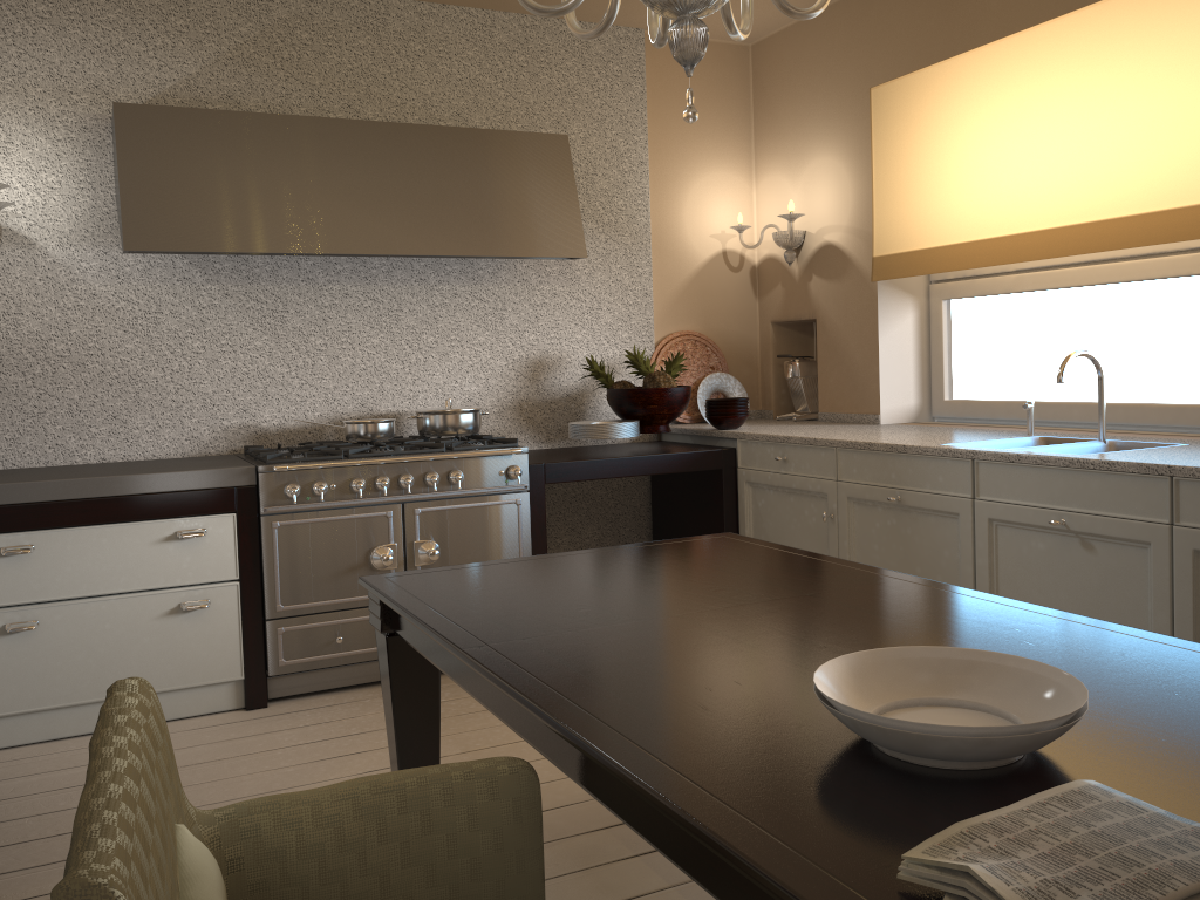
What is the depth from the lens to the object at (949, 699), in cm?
113.1
